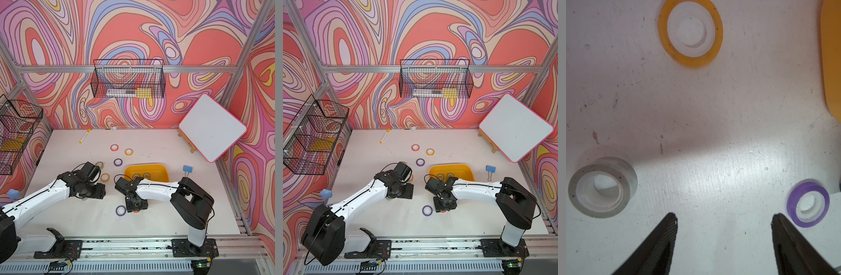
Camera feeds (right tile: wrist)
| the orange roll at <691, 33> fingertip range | 14.4 cm |
